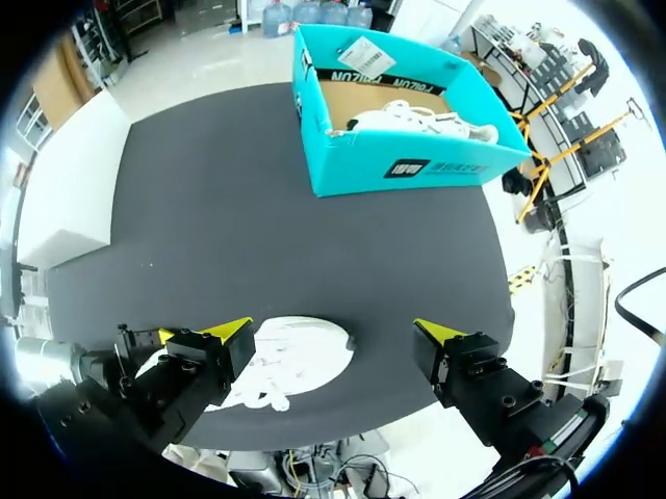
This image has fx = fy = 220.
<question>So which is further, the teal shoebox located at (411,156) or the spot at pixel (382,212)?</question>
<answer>That would be the spot at pixel (382,212).</answer>
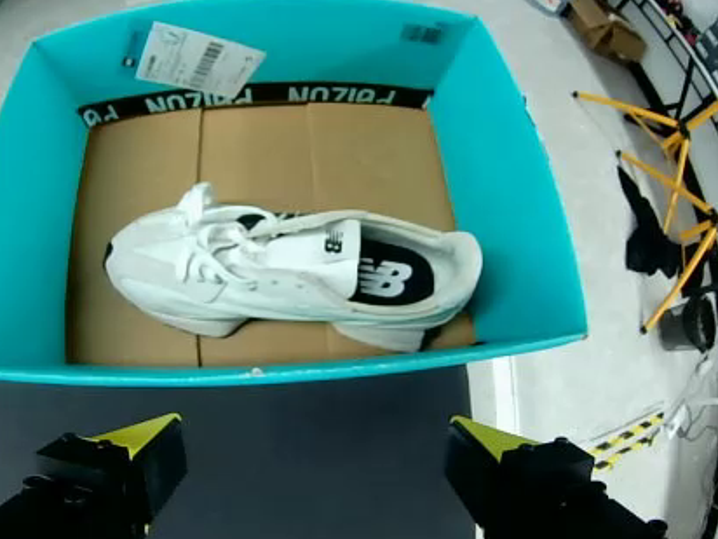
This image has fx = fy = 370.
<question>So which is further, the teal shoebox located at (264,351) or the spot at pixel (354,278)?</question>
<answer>That would be the teal shoebox located at (264,351).</answer>
